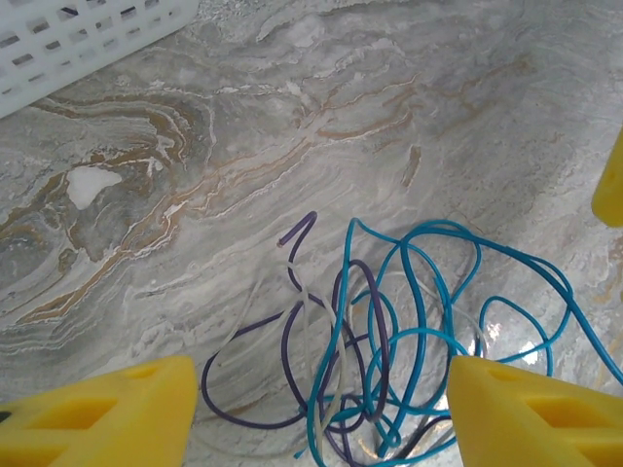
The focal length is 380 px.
The white basket at (54, 41) is to the right of the end effector, true? Yes or no? No.
Up or down, and how much, to bring the fingers in line with the white basket at (54, 41) in the wrist camera picture, in mm? Digits only. Use signs: + is up. 76
Estimate how far from the lens the white basket at (54, 41) is. Use mm. Digits only. 139
